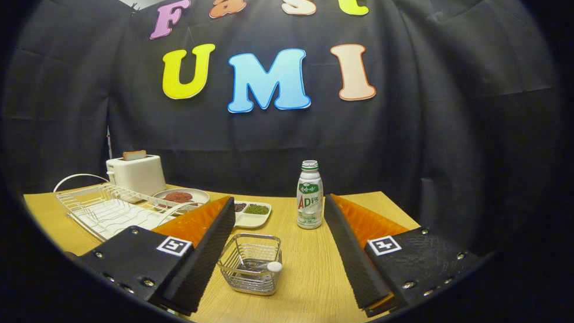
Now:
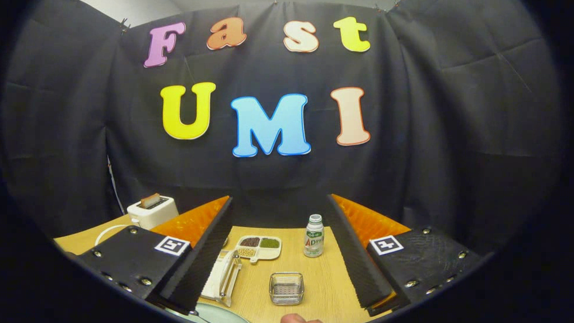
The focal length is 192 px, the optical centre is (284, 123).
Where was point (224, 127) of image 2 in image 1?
[220, 84]
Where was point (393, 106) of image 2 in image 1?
[398, 63]
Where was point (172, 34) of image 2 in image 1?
[178, 9]
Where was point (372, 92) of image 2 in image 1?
[374, 49]
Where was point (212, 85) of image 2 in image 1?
[211, 46]
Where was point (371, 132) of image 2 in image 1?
[376, 87]
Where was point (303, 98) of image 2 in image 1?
[301, 52]
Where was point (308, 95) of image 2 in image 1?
[306, 50]
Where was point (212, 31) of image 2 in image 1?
[214, 3]
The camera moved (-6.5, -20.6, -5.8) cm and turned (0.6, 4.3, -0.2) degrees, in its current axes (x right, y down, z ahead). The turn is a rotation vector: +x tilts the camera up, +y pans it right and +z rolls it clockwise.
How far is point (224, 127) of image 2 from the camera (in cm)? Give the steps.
Match in image 1: (220, 84)
Lens distortion: too large to triangulate
Depth ≈ 82.2 cm
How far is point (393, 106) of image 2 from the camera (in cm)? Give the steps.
Match in image 1: (398, 63)
Lens distortion: too large to triangulate
Depth ≈ 81.6 cm
